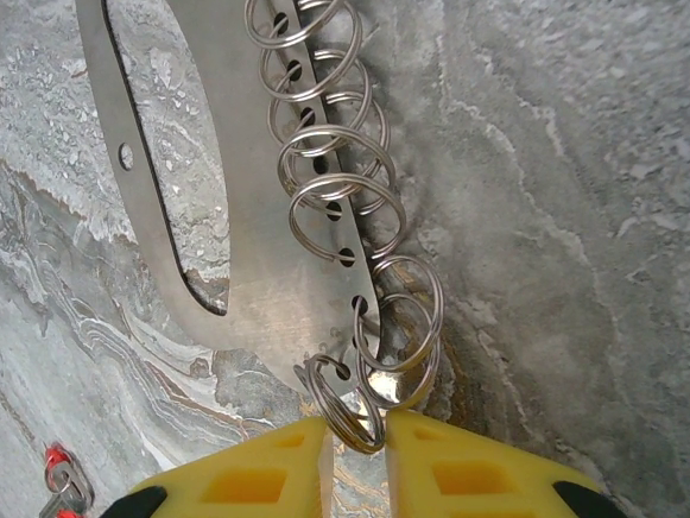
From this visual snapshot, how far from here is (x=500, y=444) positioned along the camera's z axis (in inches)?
2.93

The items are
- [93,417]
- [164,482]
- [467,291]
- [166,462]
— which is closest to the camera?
[164,482]

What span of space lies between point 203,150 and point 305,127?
40 millimetres

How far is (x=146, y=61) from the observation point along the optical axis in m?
0.127

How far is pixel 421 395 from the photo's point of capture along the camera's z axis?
91mm

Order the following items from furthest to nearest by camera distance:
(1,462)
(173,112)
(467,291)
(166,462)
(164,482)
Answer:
(1,462) > (166,462) > (173,112) > (467,291) > (164,482)

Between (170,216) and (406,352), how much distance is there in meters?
0.080

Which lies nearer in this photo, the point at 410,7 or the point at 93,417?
the point at 410,7

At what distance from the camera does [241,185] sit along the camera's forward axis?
0.378 feet

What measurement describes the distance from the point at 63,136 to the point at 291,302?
109 millimetres

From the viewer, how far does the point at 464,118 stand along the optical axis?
0.267 feet

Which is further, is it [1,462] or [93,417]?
[1,462]

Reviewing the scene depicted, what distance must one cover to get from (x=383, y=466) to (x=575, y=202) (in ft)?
0.236

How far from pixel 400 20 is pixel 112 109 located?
9.8cm

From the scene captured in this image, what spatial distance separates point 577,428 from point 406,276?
0.135ft

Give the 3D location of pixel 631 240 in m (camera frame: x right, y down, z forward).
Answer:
(0.044, -0.003, 0.071)

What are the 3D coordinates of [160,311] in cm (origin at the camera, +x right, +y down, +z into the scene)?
(-5.8, 1.7, 14.6)

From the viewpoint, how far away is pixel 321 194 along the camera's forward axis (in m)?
0.095

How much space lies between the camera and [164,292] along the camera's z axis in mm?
143

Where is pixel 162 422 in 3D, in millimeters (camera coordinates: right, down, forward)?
(-62, 56, 158)

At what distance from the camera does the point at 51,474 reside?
211mm

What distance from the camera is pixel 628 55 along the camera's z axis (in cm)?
6.6
